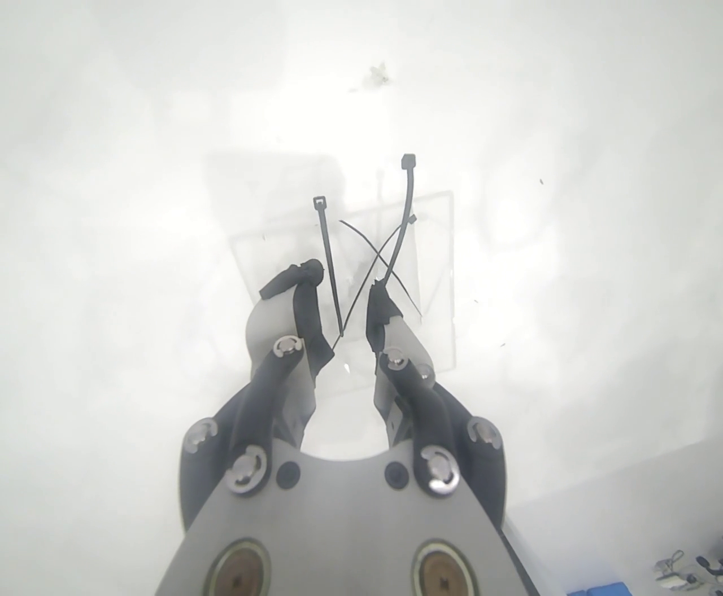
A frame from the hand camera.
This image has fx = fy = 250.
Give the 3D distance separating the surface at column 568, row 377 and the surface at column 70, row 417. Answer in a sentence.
As the crow flies, the surface at column 568, row 377 to the surface at column 70, row 417 is 38.2 centimetres.
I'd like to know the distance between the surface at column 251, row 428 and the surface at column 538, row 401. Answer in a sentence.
The surface at column 538, row 401 lies at a distance from the surface at column 251, row 428 of about 24.8 centimetres.
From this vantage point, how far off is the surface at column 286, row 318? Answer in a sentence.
The distance between the lens and the surface at column 286, row 318 is 11.0 centimetres.
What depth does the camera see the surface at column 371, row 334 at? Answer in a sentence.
The scene depth at the surface at column 371, row 334 is 12.1 centimetres.
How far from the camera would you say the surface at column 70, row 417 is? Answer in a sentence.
The surface at column 70, row 417 sits 17.9 centimetres from the camera.
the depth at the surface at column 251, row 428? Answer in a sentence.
From where the picture was taken, the surface at column 251, row 428 is about 6.8 centimetres away.
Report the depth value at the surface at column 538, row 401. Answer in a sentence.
Seen from the camera, the surface at column 538, row 401 lies at a depth of 21.7 centimetres.
